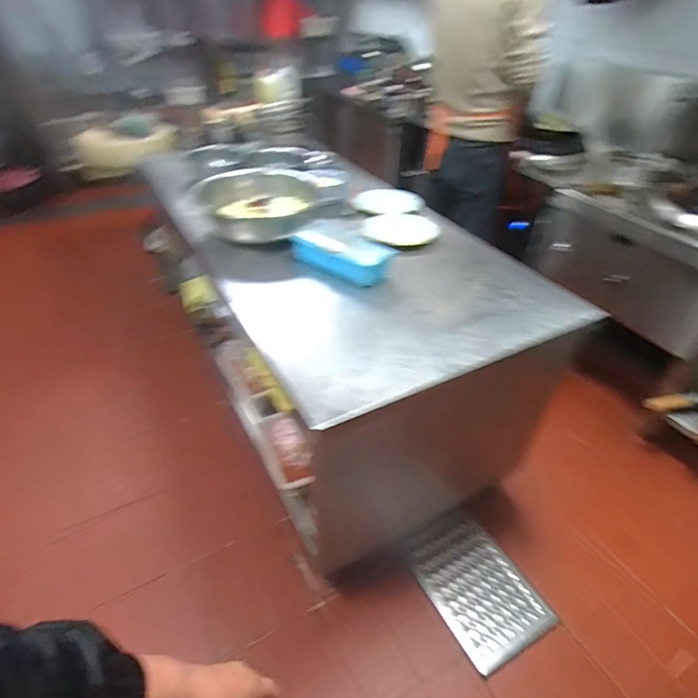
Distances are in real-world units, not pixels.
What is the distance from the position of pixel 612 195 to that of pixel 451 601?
1.645 m

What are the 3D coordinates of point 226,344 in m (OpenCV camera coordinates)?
(-0.438, -0.017, 1.602)

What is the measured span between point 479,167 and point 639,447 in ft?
4.078

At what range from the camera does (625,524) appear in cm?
147.6

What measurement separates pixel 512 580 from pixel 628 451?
675 millimetres

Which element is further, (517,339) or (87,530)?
(87,530)

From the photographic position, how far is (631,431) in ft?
5.459

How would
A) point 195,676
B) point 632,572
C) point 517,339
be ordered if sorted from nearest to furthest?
point 195,676 → point 517,339 → point 632,572

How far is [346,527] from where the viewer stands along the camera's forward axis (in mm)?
1378

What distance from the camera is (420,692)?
1.150 meters

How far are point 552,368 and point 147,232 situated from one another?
2.304 meters

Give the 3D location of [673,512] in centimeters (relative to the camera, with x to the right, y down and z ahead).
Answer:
(108.6, 54.7, 149.4)

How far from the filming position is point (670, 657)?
1.234 meters

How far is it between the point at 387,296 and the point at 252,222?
0.454 metres

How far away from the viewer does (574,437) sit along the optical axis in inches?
65.21

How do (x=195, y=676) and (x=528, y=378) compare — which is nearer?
(x=195, y=676)

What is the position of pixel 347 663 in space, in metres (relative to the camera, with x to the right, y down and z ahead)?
(-0.004, 0.846, 1.200)

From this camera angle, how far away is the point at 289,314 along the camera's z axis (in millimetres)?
1137

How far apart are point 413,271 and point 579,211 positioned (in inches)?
41.21

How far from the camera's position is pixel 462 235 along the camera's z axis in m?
1.497

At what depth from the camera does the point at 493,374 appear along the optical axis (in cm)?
138.0

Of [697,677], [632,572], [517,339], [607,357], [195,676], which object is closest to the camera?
[195,676]

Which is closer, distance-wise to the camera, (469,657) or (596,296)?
(469,657)
